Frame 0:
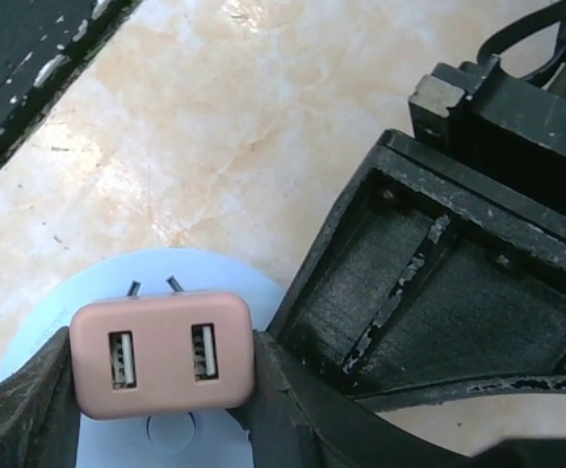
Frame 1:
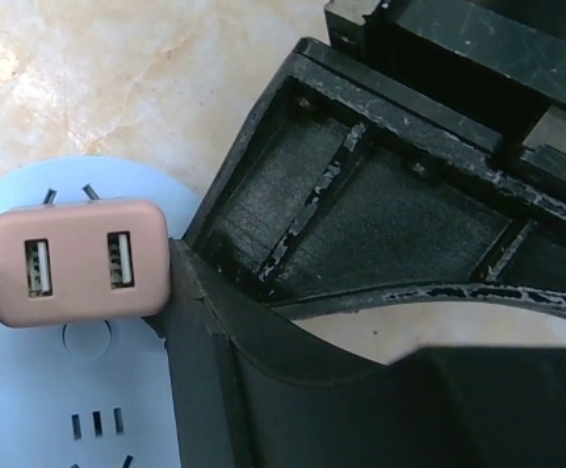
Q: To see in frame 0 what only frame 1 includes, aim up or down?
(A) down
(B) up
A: (A)
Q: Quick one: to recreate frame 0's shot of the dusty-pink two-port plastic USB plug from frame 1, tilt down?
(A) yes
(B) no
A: (B)
